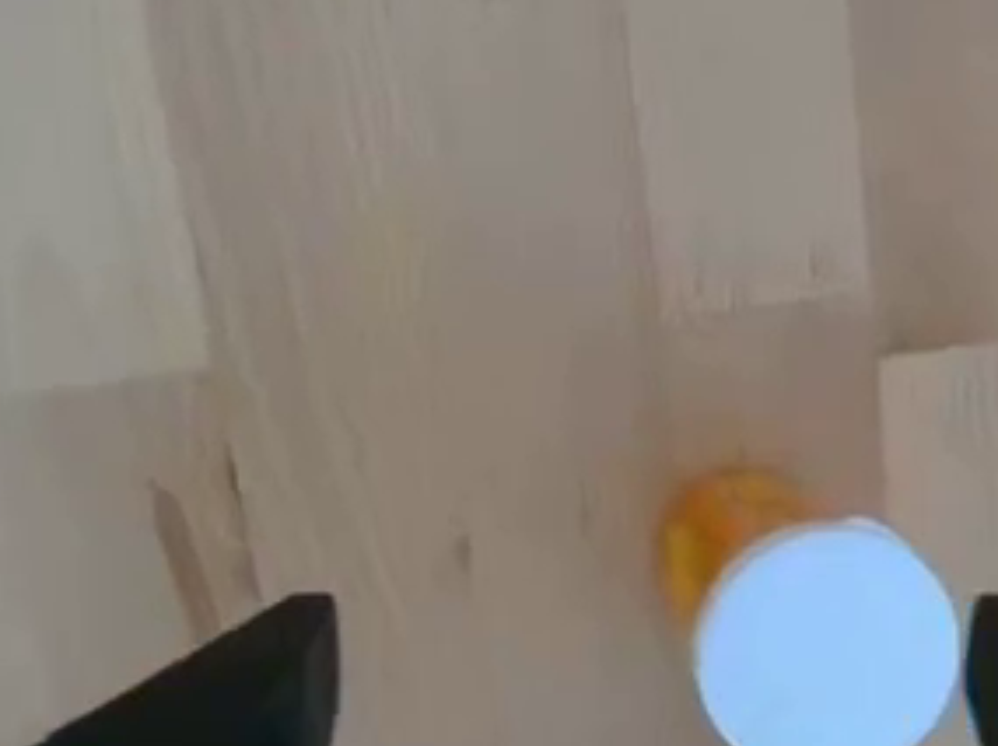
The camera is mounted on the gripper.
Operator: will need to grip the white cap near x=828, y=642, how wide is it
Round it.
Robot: about 4 cm
